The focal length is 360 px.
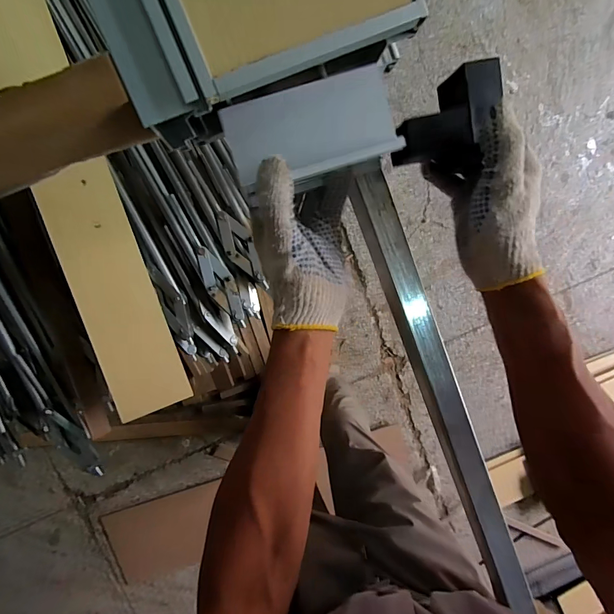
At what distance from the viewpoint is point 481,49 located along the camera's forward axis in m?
1.245

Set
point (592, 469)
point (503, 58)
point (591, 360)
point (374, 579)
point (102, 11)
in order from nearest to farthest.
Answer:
1. point (102, 11)
2. point (592, 469)
3. point (374, 579)
4. point (503, 58)
5. point (591, 360)

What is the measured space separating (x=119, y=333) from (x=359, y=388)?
2.841 ft

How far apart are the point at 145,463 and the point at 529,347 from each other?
1375 mm

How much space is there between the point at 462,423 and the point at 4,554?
1.763m

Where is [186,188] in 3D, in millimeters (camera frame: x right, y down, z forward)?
(-285, -280, 861)

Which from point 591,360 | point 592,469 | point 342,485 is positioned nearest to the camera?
point 592,469

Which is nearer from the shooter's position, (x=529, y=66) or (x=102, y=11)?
(x=102, y=11)

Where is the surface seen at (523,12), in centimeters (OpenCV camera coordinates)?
(74.6, -101.3, 125.1)

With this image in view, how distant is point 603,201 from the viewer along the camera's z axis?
1364 mm

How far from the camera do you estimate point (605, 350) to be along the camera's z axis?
1.441m

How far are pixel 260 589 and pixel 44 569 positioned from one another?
64.29 inches

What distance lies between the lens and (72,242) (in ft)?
2.493

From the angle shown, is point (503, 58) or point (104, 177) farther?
point (503, 58)

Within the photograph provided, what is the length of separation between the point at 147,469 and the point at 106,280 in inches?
34.10

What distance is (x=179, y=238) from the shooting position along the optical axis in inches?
33.67

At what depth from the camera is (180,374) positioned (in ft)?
2.665

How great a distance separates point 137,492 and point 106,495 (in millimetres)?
111

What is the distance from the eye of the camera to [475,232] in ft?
1.010

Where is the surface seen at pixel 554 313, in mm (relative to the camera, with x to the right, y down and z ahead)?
(204, 5, 300)

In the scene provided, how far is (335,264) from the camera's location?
12.92 inches

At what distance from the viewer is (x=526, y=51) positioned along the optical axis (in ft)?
4.139

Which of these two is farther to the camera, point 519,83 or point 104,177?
point 519,83
